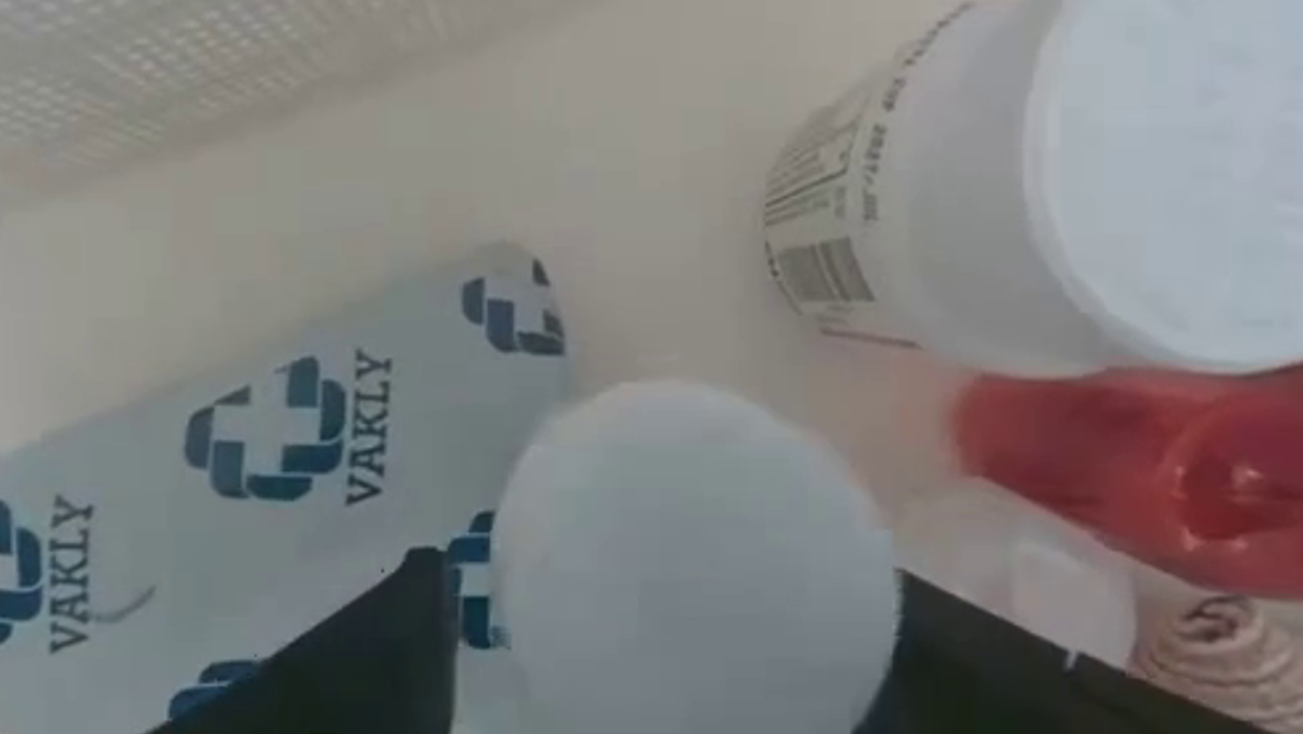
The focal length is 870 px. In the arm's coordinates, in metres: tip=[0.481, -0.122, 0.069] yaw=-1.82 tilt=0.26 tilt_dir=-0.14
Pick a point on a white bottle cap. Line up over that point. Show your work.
White bottle cap: at (581, 602)
Spot straight below the gripper: (634, 600)
Gap right in the picture ≈ -0.007 m
Gap up in the picture ≈ 0.008 m
Picture right, in the arm's axes = (cos(yaw), sin(yaw)) = (cos(-1.82), sin(-1.82)) = (-0.247, -0.969)
Picture up, in the arm's axes = (-sin(yaw), cos(yaw)) = (0.969, -0.247)
Move = gap right × picture right + gap up × picture up = -0.007 × (-0.247, -0.969) + 0.008 × (0.969, -0.247) = (0.009, 0.005) m
Goal = tip + move = (0.481, -0.122) + (0.009, 0.005) = (0.490, -0.117) m
Distance to move = √(0.009² + 0.005²) = 0.010 m
Lined up already (within 0.02 m)? 0.010 < 0.02, so yes
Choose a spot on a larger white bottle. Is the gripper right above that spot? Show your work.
Larger white bottle: at (1140, 162)
Spot straight below the gripper: (634, 600)
Gap right in the picture ≈ 0.044 m
Gap up in the picture ≈ 0.047 m
Picture right, in the arm's axes = (cos(yaw), sin(yaw)) = (cos(-1.82), sin(-1.82)) = (-0.247, -0.969)
Picture up, in the arm's axes = (-sin(yaw), cos(yaw)) = (0.969, -0.247)
Move = gap right × picture right + gap up × picture up = 0.044 × (-0.247, -0.969) + 0.047 × (0.969, -0.247) = (0.035, -0.054) m
Goal = tip + move = (0.481, -0.122) + (0.035, -0.054) = (0.516, -0.176) m
Distance to move = √(0.035² + (-0.054)²) = 0.064 m
Lined up (within 0.02 m)? 0.064 ≥ 0.02, so no
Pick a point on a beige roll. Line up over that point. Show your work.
Beige roll: at (1269, 674)
Spot straight below the gripper: (634, 600)
Gap right in the picture ≈ 0.116 m
Gap up in the picture ≈ -0.024 m
Picture right, in the arm's axes = (cos(yaw), sin(yaw)) = (cos(-1.82), sin(-1.82)) = (-0.247, -0.969)
Picture up, in the arm's axes = (-sin(yaw), cos(yaw)) = (0.969, -0.247)
Move = gap right × picture right + gap up × picture up = 0.116 × (-0.247, -0.969) + (-0.024) × (0.969, -0.247) = (-0.052, -0.106) m
Goal = tip + move = (0.481, -0.122) + (-0.052, -0.106) = (0.429, -0.228) m
Distance to move = √((-0.052)² + (-0.106)²) = 0.118 m
Lined up already (within 0.02 m)? 0.118 ≥ 0.02, so no
